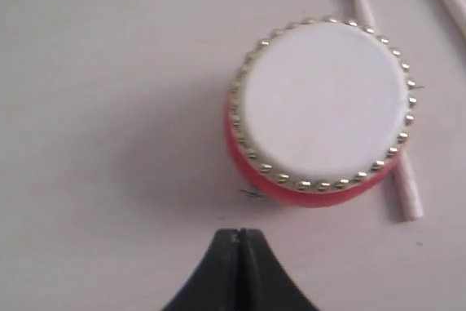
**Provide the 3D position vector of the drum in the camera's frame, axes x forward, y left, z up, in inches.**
(10.2, -2.1, 1.3)

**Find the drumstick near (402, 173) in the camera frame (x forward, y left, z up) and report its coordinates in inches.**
(13.8, -5.6, -0.7)

